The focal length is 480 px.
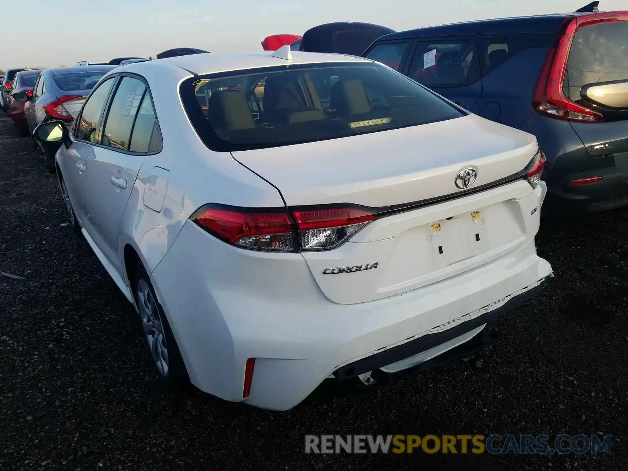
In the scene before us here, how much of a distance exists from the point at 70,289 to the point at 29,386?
3.71ft

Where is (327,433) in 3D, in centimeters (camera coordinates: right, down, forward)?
(6, 88, 215)

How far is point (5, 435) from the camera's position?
216 centimetres

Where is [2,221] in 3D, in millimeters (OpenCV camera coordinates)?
(-3322, -153, 5172)

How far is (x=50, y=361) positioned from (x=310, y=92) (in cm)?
204

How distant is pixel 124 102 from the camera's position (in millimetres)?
2809

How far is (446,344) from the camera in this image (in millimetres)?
2082

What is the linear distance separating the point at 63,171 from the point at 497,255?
11.5 feet

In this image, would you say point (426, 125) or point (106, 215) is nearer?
point (426, 125)

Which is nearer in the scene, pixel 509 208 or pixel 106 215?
pixel 509 208

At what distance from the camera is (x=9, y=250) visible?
4.34 meters

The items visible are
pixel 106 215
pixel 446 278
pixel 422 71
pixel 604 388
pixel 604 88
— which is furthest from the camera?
pixel 422 71

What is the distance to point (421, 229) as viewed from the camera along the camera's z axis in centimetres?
177

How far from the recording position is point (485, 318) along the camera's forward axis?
2.00 meters

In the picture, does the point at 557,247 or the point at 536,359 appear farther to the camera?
the point at 557,247

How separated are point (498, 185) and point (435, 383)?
1.07 meters

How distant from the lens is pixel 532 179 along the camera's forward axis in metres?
2.08

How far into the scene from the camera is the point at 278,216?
159cm

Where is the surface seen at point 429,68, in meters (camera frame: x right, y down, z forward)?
(1.11, -1.60, 4.64)

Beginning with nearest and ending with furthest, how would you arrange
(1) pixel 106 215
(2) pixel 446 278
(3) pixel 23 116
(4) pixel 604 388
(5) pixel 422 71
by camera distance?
1. (2) pixel 446 278
2. (4) pixel 604 388
3. (1) pixel 106 215
4. (5) pixel 422 71
5. (3) pixel 23 116

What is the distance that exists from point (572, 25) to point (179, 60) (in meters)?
2.73

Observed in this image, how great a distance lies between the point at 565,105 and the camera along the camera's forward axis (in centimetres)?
332

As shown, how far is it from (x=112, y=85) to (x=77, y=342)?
1.60 meters
